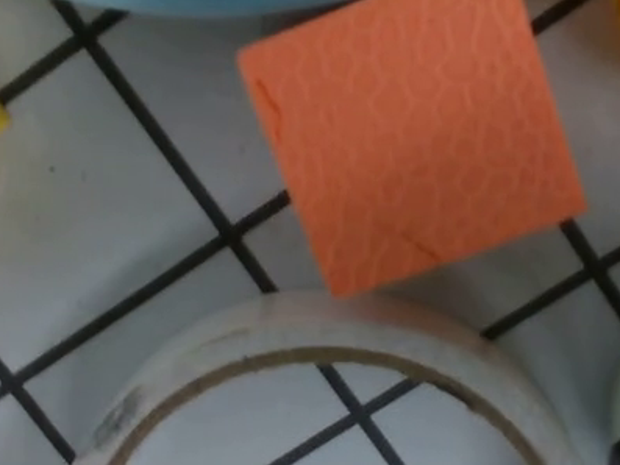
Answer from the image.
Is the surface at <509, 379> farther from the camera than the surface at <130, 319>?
no

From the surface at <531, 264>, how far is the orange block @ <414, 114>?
about 6.0 cm

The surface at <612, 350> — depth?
about 19.0 cm

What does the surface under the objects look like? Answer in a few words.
White with black grid lines

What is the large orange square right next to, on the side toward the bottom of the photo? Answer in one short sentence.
The orange square is right next to a whitish ring that looks like a roll of tape.

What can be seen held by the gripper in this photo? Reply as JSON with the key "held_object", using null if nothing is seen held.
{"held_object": null}

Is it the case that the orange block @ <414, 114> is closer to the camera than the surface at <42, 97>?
yes

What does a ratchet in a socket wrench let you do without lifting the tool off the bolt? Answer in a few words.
Swing the handle back freely

